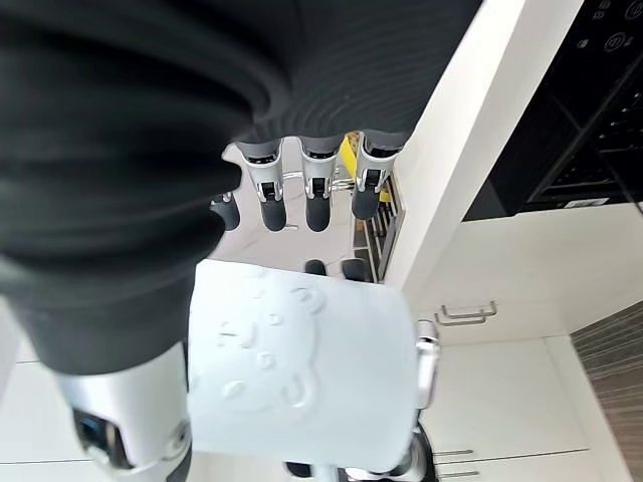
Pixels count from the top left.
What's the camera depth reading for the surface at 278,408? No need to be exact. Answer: 12 centimeters
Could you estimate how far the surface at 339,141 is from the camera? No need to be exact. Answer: 12 centimeters
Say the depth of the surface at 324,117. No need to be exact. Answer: 8 centimeters
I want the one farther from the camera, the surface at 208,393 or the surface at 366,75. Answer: the surface at 208,393
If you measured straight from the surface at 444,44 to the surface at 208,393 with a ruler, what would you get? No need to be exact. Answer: 13 centimeters
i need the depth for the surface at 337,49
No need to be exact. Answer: 6 centimeters
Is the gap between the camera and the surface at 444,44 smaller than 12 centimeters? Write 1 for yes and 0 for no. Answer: 1
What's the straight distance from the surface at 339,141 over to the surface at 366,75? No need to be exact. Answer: 5 centimeters
